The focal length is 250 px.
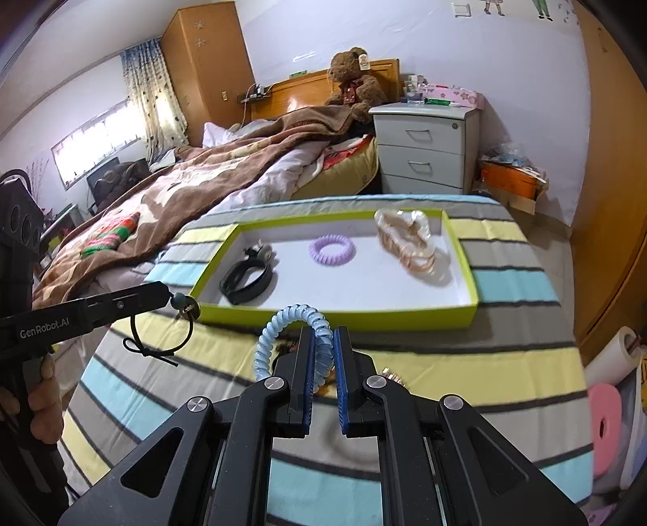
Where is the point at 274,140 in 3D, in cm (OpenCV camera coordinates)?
(-21.6, -60.0, 101.3)

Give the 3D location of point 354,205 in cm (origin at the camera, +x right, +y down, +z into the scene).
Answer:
(5.0, -10.3, 37.8)

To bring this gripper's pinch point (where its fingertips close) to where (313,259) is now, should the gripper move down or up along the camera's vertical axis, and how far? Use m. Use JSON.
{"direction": "up", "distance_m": 0.051}

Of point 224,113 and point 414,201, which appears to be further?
point 224,113

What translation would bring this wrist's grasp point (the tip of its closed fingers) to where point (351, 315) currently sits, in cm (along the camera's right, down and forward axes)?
(2.2, -0.3, 6.2)

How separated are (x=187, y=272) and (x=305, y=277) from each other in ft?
0.635

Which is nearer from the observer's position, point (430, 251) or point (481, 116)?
point (430, 251)

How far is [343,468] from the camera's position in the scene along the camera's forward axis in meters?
0.128

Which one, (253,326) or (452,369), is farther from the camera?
(253,326)

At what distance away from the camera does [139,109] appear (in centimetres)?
161.7

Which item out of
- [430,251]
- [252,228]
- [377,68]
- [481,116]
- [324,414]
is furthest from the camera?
[377,68]

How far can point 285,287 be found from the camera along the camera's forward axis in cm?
26.6

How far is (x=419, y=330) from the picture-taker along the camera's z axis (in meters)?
0.195

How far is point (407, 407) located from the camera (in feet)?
0.212

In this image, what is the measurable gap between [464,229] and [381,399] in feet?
0.956

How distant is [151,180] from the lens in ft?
4.815

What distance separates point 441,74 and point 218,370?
1483mm

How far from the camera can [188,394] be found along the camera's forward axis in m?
0.187

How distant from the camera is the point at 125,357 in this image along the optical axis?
0.747ft

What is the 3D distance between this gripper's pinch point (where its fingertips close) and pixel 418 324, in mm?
99

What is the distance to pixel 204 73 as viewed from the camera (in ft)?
4.689

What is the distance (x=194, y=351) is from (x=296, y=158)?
761 millimetres

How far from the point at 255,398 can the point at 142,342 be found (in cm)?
27.2

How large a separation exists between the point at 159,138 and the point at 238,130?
1142 millimetres

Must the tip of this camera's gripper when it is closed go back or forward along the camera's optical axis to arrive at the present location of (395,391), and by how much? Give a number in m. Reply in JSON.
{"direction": "back", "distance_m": 0.057}

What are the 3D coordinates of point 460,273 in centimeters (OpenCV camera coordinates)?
(13.3, 0.2, 21.2)

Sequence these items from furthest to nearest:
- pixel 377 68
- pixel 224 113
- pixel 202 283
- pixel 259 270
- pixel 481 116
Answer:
pixel 224 113 → pixel 377 68 → pixel 481 116 → pixel 259 270 → pixel 202 283
